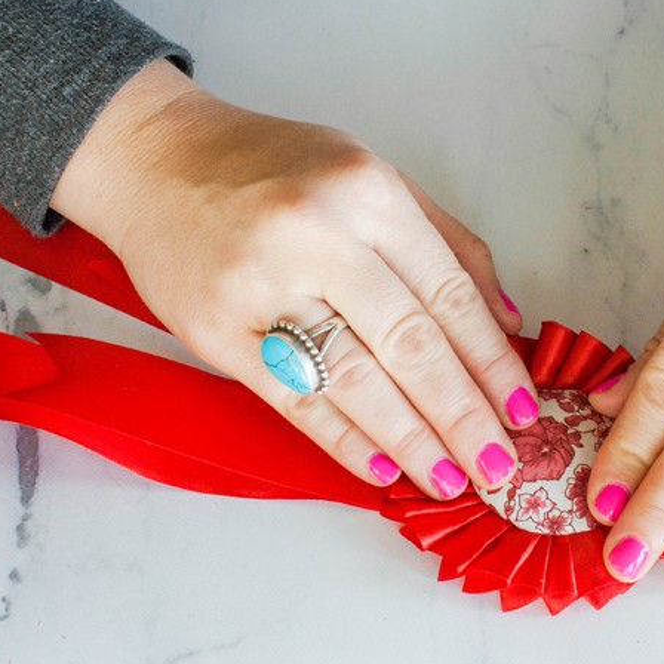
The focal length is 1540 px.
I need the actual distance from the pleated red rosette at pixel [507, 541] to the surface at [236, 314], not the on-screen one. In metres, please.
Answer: 0.103 meters.
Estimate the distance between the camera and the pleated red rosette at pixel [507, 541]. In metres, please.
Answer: 0.453 meters.
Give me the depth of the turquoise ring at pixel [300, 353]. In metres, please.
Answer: 0.438 meters.
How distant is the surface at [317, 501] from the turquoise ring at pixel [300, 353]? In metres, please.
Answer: 0.052 meters.
